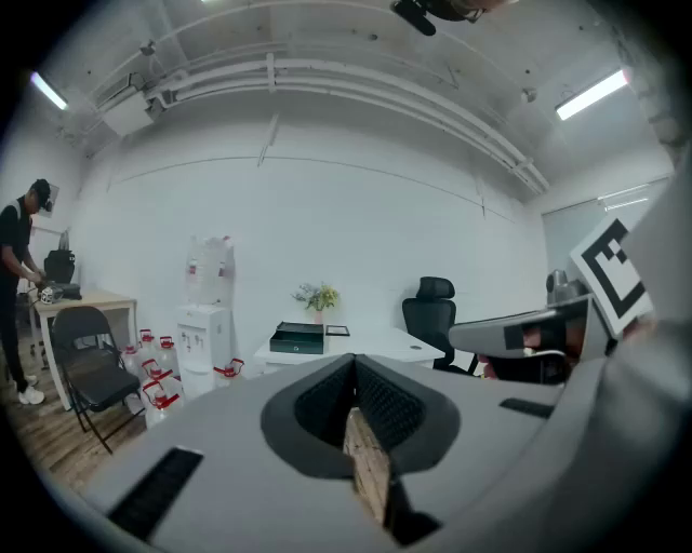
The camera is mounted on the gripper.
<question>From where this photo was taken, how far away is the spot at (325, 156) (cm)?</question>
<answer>126.0 centimeters</answer>
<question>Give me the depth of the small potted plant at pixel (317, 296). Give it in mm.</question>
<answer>1029 millimeters</answer>
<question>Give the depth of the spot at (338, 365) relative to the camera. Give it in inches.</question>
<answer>3.7 inches</answer>
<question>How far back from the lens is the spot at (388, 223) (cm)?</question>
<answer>133.1 centimeters</answer>
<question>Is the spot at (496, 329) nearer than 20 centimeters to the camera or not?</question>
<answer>yes</answer>
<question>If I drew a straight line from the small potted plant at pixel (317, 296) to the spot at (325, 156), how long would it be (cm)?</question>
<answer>122.6 centimeters</answer>
